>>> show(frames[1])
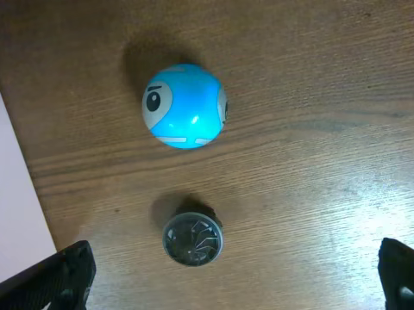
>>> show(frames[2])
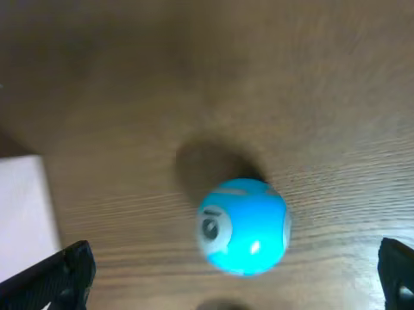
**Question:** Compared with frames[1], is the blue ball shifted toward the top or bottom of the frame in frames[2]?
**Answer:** Bottom

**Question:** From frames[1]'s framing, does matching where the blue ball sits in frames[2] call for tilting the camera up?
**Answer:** Yes

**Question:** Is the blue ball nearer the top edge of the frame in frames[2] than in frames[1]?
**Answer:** No

